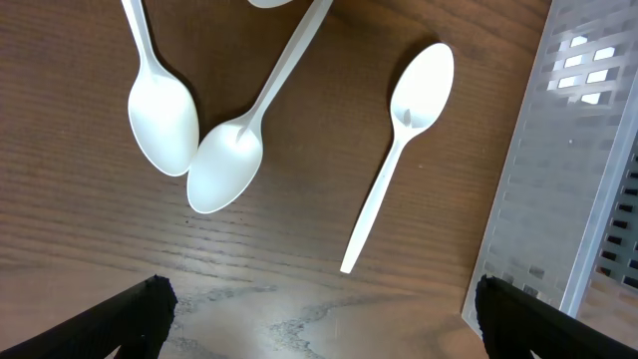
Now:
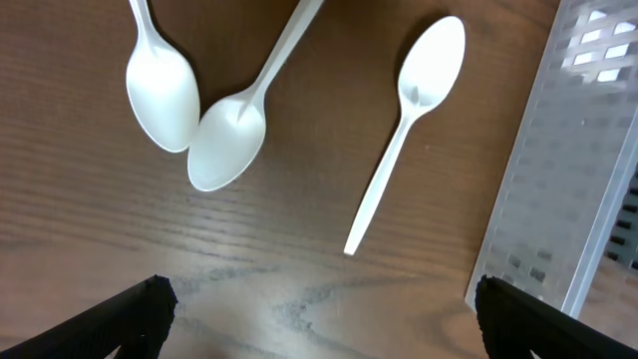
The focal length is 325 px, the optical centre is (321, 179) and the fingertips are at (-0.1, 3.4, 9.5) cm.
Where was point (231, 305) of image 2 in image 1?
[229, 325]
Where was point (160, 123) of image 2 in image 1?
[161, 147]
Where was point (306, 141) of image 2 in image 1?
[302, 162]
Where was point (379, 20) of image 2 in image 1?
[371, 47]
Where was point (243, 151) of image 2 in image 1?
[241, 173]
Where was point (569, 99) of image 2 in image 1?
[555, 120]
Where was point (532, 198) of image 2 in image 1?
[524, 216]
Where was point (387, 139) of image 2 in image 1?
[381, 160]
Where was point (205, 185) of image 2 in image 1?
[204, 208]
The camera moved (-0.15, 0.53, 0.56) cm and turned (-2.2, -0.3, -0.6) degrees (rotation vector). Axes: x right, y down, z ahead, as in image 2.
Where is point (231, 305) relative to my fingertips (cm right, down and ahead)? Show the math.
Same point in image 1: (229, 325)
Lens distortion: small
Without the rotation = (229, 325) rotated by (2.2, 0.3, 0.6) degrees = (231, 309)
Parallax in y = 309 − 305 = 4 px, too small to triangulate
Estimated depth ≈ 22.4 cm
Right of the camera = (x − centre x) × depth / focal length = (231 − 321) × 22.4 / 325 = -6.2 cm
Down from the camera = (y − centre y) × depth / focal length = (305 − 179) × 22.4 / 325 = 8.7 cm
From the fingertips = (right, down, depth) − fingertips = (-6.2, 8.7, 22.4) − (-0.1, 3.4, 9.5) = (-6.1, 5.3, 12.9) cm
Between the fingers? no
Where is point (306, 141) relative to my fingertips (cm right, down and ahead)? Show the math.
Same point in image 1: (302, 162)
Lens distortion: small
Without the rotation = (302, 162) rotated by (2.2, 0.3, 0.6) degrees = (304, 149)
Parallax in y = 149 − 141 = 8 px, too small to triangulate
Estimated depth ≈ 21.2 cm
Right of the camera = (x − centre x) × depth / focal length = (306 − 321) × 21.2 / 325 = -1.0 cm
Down from the camera = (y − centre y) × depth / focal length = (141 − 179) × 21.2 / 325 = -2.5 cm
From the fingertips = (right, down, depth) − fingertips = (-1.0, -2.5, 21.2) − (-0.1, 3.4, 9.5) = (-0.9, -5.9, 11.7) cm
Between the fingers? no
